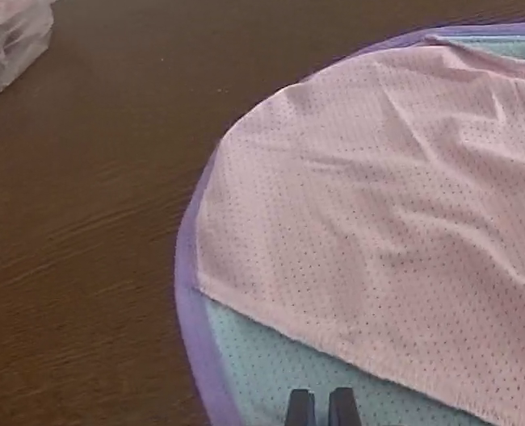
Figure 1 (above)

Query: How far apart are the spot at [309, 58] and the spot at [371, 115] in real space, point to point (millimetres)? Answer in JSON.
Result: {"value_mm": 73}
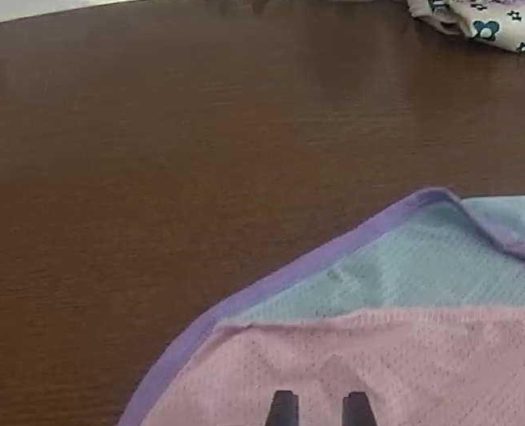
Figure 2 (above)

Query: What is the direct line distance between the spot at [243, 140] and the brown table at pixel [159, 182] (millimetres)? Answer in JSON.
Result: {"value_mm": 61}
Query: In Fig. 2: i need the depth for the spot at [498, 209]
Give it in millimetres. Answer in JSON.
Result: {"value_mm": 279}
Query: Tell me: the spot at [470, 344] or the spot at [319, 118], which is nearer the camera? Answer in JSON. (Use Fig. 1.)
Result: {"value": "spot at [470, 344]"}
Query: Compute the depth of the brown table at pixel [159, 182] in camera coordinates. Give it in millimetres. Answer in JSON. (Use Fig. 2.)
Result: {"value_mm": 323}
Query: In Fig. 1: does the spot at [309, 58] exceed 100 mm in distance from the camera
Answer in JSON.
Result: {"value": true}
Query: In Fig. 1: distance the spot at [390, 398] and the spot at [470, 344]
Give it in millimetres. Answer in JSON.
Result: {"value_mm": 29}
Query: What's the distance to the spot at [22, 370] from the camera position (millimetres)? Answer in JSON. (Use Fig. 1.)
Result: {"value_mm": 220}
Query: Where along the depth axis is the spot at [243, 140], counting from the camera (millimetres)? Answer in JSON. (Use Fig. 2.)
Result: {"value_mm": 355}
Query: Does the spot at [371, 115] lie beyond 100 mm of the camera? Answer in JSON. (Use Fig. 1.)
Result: {"value": true}
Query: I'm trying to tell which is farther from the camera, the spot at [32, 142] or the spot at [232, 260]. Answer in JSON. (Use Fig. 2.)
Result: {"value": "spot at [32, 142]"}
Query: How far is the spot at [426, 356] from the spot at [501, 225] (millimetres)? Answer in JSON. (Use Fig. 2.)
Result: {"value_mm": 95}
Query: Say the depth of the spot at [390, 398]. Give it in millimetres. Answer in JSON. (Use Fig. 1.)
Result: {"value_mm": 165}
